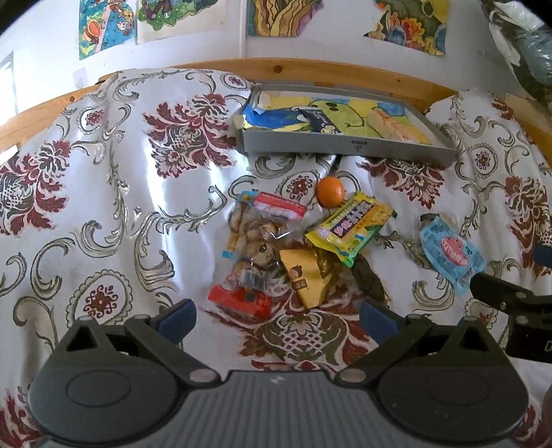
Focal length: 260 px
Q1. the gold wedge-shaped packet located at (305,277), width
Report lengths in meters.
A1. 0.039 meters wide.

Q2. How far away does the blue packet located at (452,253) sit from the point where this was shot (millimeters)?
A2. Maybe 242 millimeters.

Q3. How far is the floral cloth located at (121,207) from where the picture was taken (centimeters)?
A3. Roughly 25.3 centimeters from the viewpoint.

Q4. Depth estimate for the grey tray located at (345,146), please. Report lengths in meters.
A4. Around 0.342 meters.

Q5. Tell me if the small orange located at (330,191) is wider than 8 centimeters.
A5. no

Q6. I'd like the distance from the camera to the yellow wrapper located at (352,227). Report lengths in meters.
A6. Looks like 0.261 meters.

